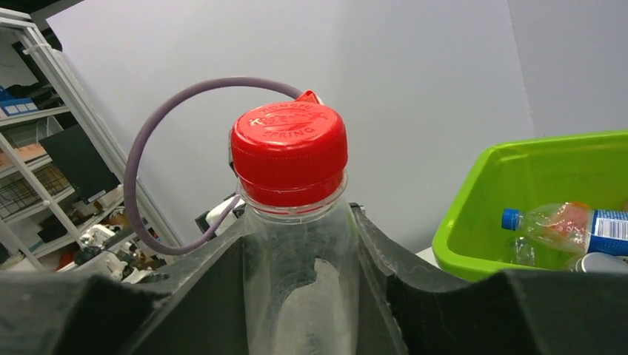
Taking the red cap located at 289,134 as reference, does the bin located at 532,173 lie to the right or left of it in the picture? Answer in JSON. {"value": "right"}
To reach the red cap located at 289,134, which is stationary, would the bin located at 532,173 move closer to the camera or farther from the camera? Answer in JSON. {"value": "closer"}
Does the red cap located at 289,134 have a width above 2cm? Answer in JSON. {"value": true}
